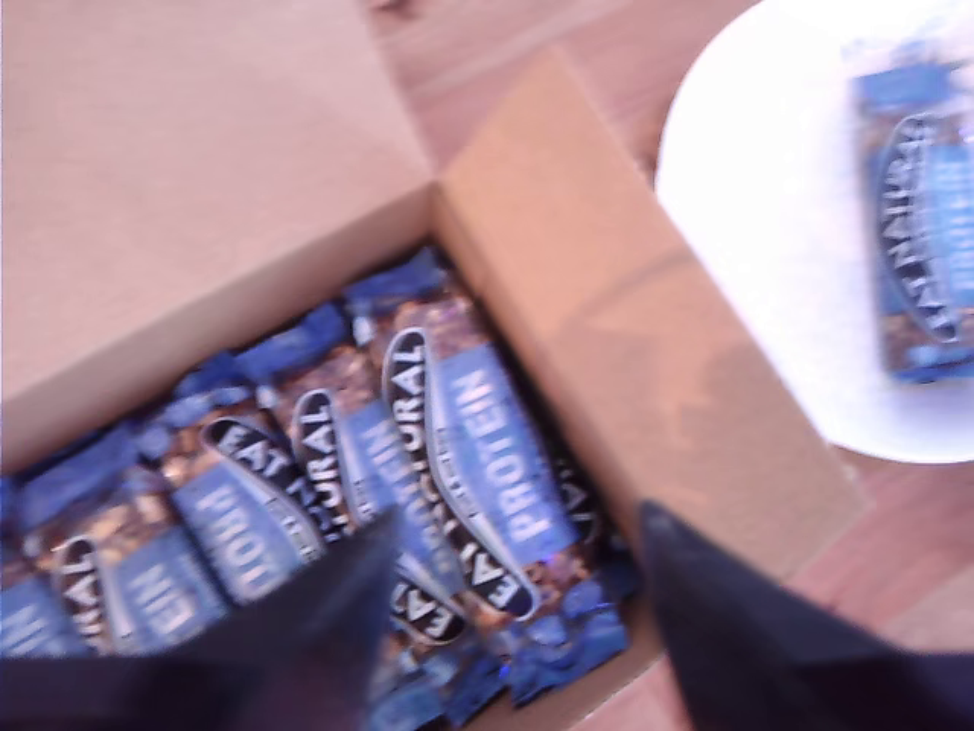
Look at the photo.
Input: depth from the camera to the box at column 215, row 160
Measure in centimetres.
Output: approximately 17.5 cm
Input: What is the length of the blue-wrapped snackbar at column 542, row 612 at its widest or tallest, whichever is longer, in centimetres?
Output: approximately 14.1 cm
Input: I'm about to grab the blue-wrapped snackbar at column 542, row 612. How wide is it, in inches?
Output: approximately 1.5 in
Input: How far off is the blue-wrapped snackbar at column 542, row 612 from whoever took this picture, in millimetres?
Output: approximately 205 mm
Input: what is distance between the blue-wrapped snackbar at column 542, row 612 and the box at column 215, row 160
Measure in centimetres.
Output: approximately 15.4 cm
